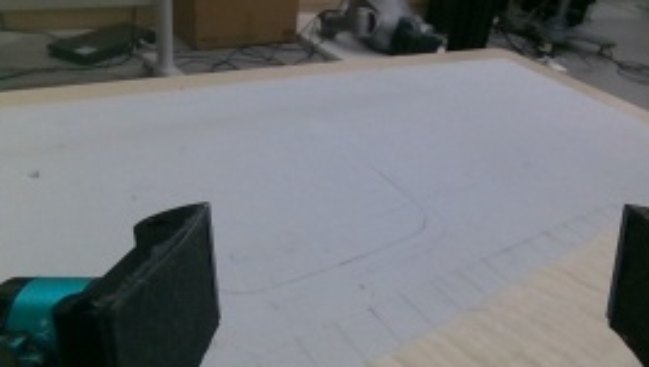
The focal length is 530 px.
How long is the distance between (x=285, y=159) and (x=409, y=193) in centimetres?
8.5

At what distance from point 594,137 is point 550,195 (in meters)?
0.142

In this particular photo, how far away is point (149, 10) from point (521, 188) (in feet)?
7.324

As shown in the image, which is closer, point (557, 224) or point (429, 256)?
point (429, 256)

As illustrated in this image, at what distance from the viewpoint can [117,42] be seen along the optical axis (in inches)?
85.73

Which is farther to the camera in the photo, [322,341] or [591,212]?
[591,212]

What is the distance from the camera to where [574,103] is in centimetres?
52.7

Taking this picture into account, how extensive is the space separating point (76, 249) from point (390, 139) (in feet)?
0.745

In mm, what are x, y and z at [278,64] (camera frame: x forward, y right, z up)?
(2377, -198, 523)

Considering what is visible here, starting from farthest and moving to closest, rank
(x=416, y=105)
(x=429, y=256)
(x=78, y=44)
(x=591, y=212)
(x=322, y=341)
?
(x=78, y=44), (x=416, y=105), (x=591, y=212), (x=429, y=256), (x=322, y=341)

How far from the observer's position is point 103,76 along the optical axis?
201.8cm

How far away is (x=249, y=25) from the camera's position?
8.161 ft

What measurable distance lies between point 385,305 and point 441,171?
14.6 cm

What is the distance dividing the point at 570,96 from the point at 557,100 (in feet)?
0.106

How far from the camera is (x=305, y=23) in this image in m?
2.795

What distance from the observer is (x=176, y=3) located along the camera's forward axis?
2422 millimetres

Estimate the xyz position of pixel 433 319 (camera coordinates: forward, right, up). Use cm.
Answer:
(24.0, 5.1, -6.3)

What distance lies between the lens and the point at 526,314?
0.710 feet

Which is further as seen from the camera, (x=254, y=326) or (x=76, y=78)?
(x=76, y=78)

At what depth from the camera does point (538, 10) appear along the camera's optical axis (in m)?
3.552

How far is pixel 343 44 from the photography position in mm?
2600

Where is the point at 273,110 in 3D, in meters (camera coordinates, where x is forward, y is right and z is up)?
(0.415, -0.038, 0.056)

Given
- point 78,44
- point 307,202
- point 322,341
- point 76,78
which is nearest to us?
point 322,341
